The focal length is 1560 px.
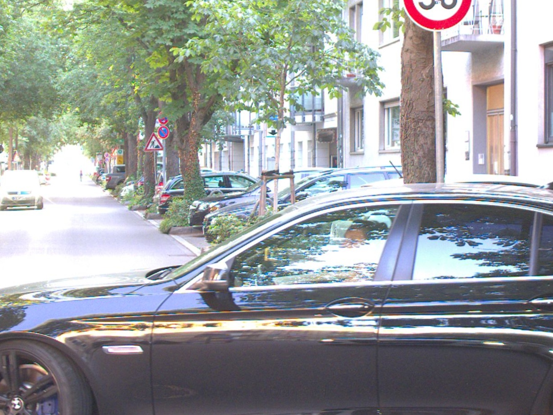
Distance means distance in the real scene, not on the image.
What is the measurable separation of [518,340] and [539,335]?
113mm

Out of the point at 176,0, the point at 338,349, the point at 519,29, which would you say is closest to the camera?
the point at 338,349

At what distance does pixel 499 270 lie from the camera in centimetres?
814

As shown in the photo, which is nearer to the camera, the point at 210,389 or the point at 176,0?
the point at 210,389

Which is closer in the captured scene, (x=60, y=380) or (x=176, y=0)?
(x=60, y=380)

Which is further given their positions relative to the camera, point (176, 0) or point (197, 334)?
point (176, 0)

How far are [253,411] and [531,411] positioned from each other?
133 cm

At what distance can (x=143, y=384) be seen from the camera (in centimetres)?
772

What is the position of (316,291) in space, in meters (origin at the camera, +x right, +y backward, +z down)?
(0.20, -7.73, 0.41)

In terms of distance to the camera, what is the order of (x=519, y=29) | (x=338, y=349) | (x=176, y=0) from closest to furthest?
(x=338, y=349) < (x=519, y=29) < (x=176, y=0)

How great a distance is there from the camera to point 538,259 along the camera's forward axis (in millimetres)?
7611

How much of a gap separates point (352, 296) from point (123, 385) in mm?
1246

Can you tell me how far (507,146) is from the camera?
3476cm

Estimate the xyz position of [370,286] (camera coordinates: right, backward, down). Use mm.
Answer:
(481, -7980, 397)

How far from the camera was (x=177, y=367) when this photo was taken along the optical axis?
24.9 ft

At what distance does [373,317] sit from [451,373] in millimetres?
452

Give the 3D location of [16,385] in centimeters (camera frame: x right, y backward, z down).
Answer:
(-132, -791, 89)

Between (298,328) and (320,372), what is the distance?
0.23 m

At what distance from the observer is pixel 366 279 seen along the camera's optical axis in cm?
793

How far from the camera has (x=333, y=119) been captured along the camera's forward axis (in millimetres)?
56510

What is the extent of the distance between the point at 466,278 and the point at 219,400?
2.02m

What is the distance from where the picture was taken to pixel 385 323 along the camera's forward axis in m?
7.50

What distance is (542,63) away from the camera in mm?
30576
